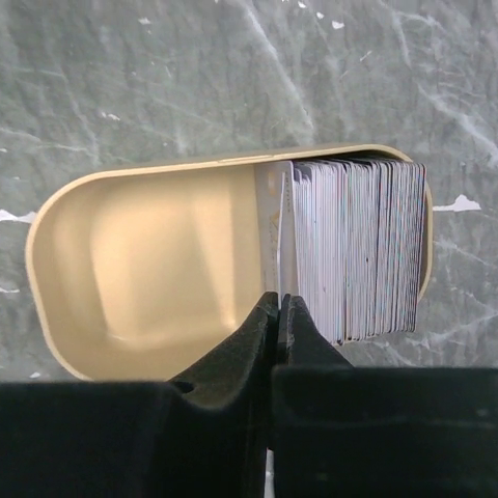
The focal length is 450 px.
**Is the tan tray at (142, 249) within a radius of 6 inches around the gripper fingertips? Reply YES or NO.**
YES.

